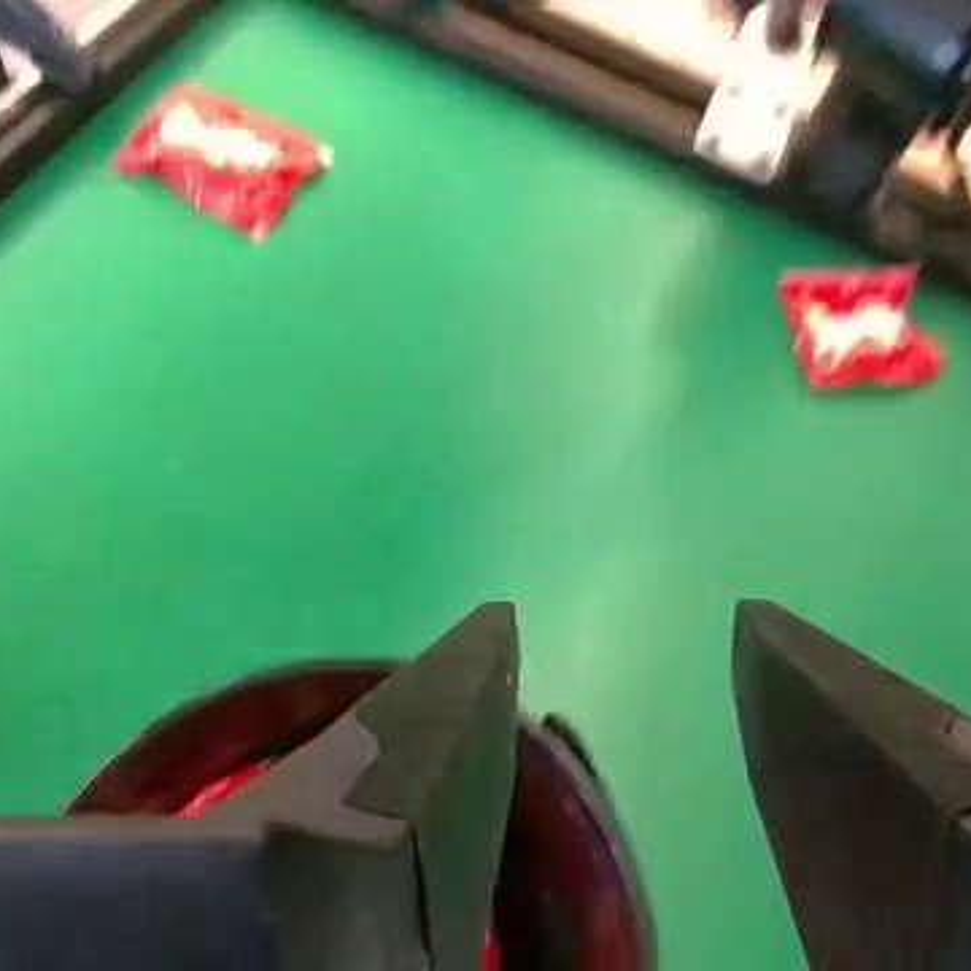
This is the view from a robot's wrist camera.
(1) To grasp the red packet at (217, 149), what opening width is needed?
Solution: 0.085 meters.
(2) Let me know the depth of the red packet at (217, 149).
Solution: 0.431 meters.
